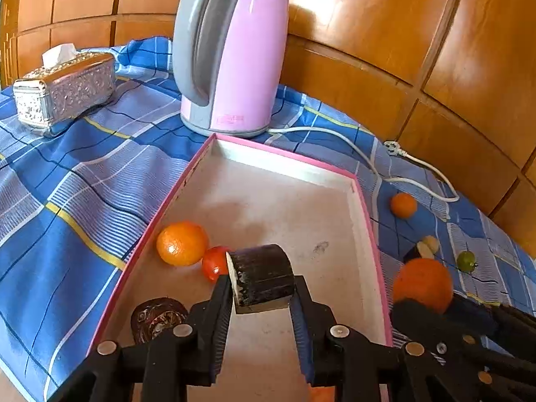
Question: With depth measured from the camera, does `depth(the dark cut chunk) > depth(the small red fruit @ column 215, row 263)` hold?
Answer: no

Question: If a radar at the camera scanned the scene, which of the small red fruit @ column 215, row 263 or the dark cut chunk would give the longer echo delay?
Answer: the small red fruit

